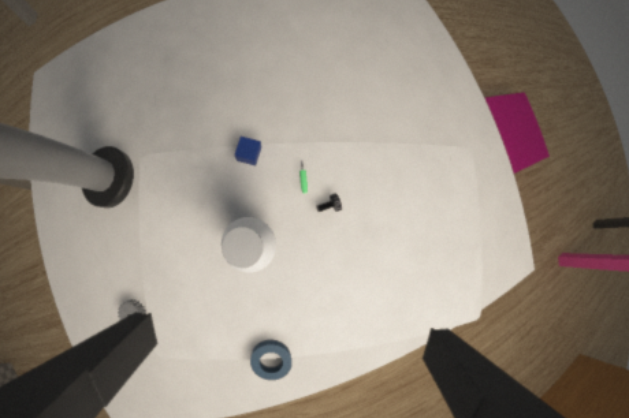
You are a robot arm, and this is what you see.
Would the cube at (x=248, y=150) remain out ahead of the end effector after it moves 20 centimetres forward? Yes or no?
yes
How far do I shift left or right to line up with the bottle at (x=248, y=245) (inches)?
left: 1.4 inches
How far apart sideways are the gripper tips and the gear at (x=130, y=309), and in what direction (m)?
left: 0.236 metres
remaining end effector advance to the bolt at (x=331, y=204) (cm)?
~27.0 centimetres
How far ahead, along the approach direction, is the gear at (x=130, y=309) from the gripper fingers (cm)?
~19.9 centimetres
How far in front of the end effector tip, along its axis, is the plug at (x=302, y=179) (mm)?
~279 millimetres
